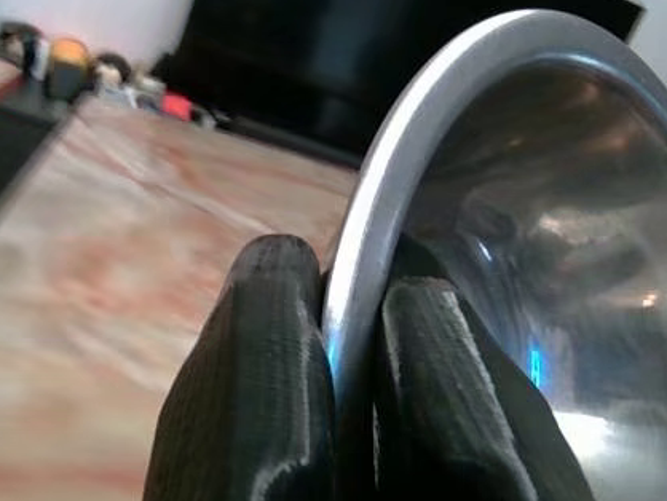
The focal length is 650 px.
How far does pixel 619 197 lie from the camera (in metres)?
0.15

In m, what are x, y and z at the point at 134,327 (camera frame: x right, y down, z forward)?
(-0.133, 0.051, 0.426)

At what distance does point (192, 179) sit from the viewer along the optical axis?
0.77 m

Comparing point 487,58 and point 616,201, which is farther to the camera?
point 616,201

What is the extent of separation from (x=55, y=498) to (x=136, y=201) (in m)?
0.40

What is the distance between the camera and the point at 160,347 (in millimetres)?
418

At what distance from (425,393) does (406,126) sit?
37 millimetres

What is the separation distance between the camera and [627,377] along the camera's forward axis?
16.1cm

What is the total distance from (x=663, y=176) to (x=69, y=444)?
0.922ft

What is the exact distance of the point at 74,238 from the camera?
0.51 m

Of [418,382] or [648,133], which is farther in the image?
[648,133]

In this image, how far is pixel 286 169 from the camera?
985mm

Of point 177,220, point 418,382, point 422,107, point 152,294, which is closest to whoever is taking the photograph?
point 418,382

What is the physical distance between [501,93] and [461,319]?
0.06 metres

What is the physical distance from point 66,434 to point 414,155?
0.29m

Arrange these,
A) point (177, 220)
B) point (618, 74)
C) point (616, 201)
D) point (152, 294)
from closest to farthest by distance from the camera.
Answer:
point (618, 74) < point (616, 201) < point (152, 294) < point (177, 220)

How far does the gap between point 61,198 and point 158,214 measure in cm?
9.5

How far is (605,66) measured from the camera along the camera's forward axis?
12.2 cm

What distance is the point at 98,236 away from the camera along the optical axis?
530 mm

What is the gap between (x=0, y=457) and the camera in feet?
0.93

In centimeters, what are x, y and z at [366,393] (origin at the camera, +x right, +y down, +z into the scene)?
(0.4, 1.6, 7.7)

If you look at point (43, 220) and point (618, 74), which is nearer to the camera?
point (618, 74)

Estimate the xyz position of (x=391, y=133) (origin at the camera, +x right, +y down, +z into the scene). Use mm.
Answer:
(8, -16, 87)
